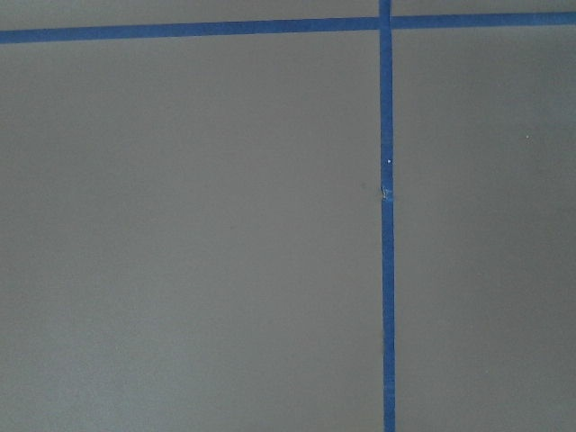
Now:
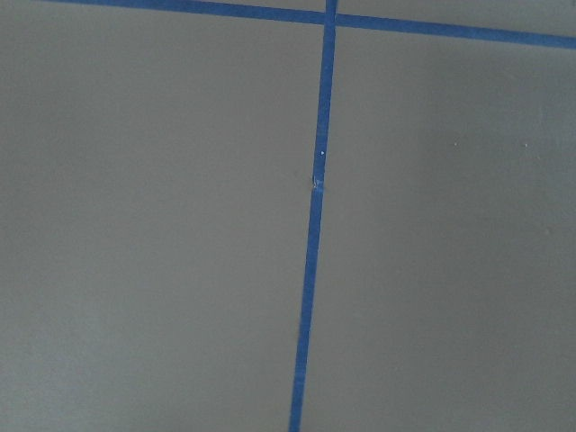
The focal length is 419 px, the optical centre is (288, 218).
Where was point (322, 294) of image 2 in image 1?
[403, 305]
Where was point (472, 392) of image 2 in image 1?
[565, 389]
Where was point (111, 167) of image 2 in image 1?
[179, 200]
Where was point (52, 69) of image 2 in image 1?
[111, 109]
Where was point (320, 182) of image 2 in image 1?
[390, 191]
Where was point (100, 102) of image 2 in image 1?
[161, 136]
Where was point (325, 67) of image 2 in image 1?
[384, 74]
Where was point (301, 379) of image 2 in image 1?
[388, 392]
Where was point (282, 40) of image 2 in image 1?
[337, 51]
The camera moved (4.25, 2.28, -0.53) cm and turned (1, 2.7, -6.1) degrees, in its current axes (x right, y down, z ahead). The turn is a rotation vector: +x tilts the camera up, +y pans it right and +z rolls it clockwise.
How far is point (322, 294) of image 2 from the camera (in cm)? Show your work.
Match in image 1: (403, 305)
Lens distortion: small
Without the rotation = (403, 305) rotated by (-1, -2.7, 6.1) degrees = (372, 322)
Parallax in x = 372 - 322 = 50 px
Pixels from centre = 372 - 288 = 84 px
Depth = (focal length * move right - pixels from centre * move ahead) / parallax = (419 * 4.25 - 84 * (-0.53)) / 50 = (1780.75 - (-44.52)) / 50 = 1825.27 / 50 = 36.5 cm
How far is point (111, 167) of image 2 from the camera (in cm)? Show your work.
Match in image 1: (179, 200)
Lens distortion: small
Without the rotation = (179, 200) rotated by (-1, -2.7, 6.1) degrees = (160, 194)
Parallax in x = 160 - 111 = 49 px
Pixels from centre = 160 - 288 = -128 px
Depth = (focal length * move right - pixels from centre * move ahead) / parallax = (419 * 4.25 - (-128) * (-0.53)) / 49 = (1780.75 - 67.84) / 49 = 1712.91 / 49 = 35.0 cm
